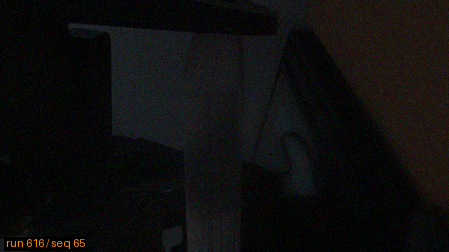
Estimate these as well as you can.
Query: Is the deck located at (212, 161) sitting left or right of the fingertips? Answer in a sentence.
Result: To grasp the deck located at (212, 161), the jaws have to slide left.
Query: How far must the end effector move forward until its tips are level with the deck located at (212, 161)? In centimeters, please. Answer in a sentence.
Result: The approach depth from the fingertips to the deck located at (212, 161) is about 0.8 cm.
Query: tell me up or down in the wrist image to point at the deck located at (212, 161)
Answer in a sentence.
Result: In this camera frame, the fingers aim at the deck located at (212, 161) once they move up.
